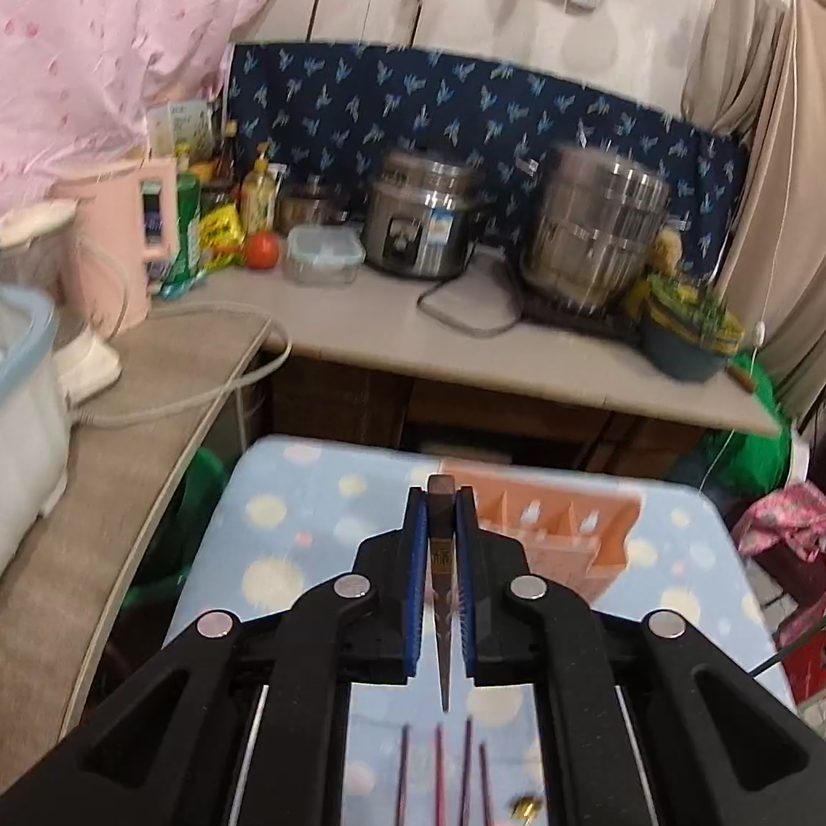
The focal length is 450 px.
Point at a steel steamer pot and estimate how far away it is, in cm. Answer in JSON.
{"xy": [600, 224], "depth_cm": 77.5}
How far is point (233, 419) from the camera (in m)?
0.72
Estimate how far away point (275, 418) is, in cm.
89.3
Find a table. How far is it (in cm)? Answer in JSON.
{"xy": [309, 493], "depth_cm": 49.2}
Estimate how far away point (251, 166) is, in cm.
92.5
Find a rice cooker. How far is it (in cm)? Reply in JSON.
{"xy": [426, 217], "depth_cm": 85.2}
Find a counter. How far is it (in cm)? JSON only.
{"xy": [513, 362], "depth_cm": 75.6}
